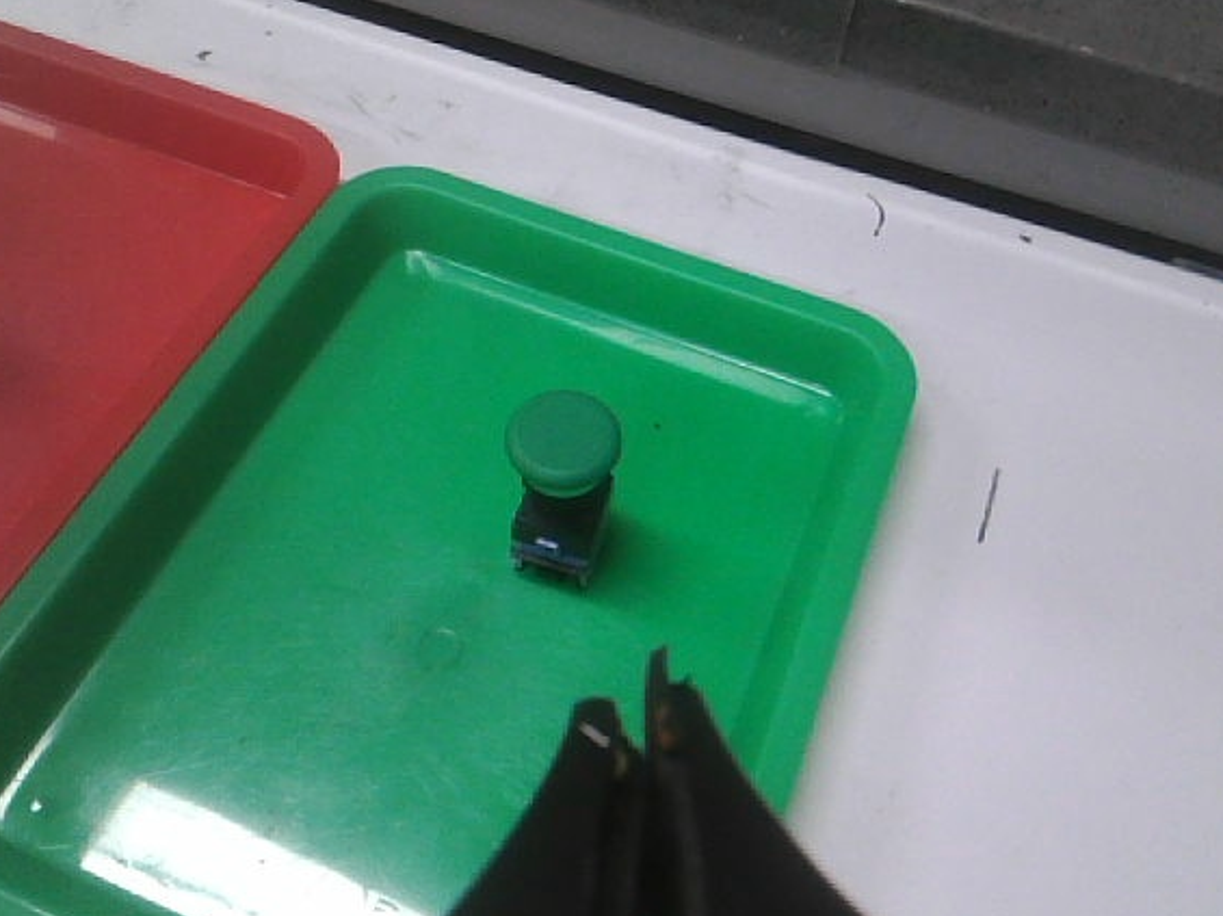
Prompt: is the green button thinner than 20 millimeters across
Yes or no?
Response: no

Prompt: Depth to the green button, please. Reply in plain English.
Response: Close to 340 millimeters.

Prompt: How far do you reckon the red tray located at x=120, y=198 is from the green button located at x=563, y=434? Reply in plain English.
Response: Approximately 280 millimeters.

